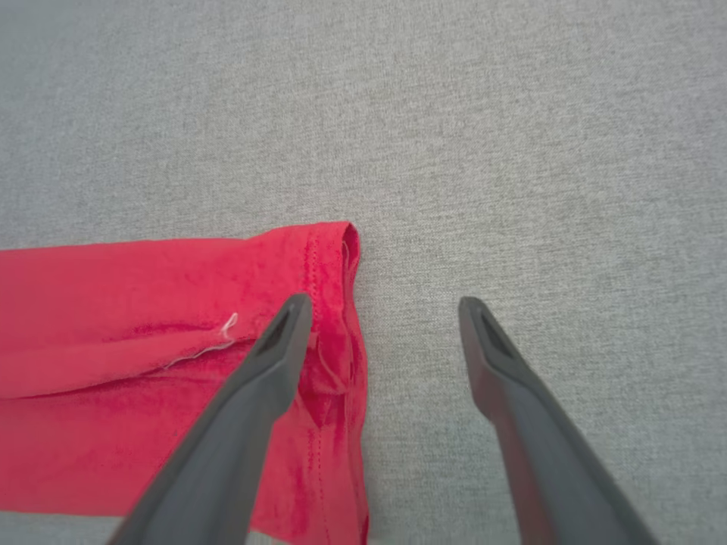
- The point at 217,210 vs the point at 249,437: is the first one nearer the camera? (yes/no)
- no
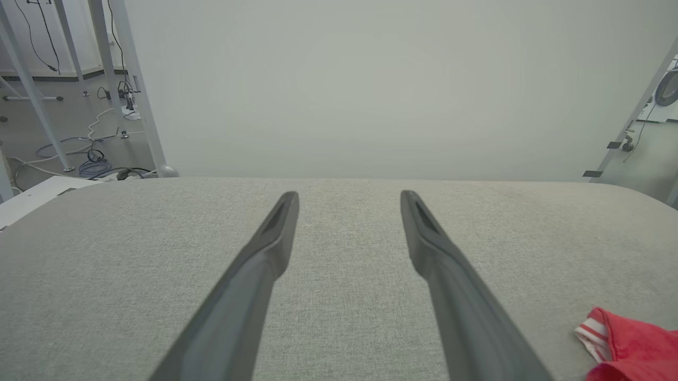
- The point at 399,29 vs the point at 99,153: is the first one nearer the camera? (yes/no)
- yes
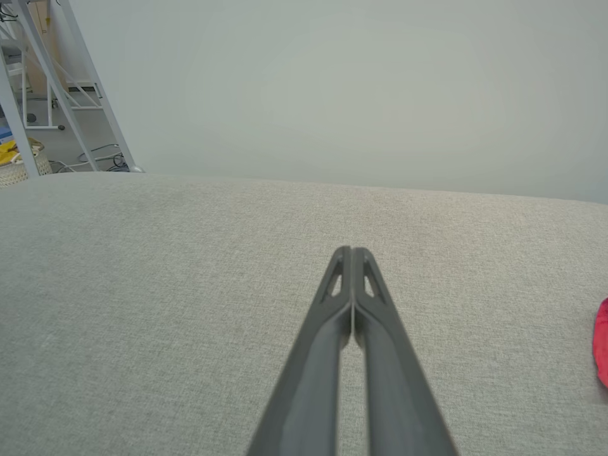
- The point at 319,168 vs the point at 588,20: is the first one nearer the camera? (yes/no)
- no
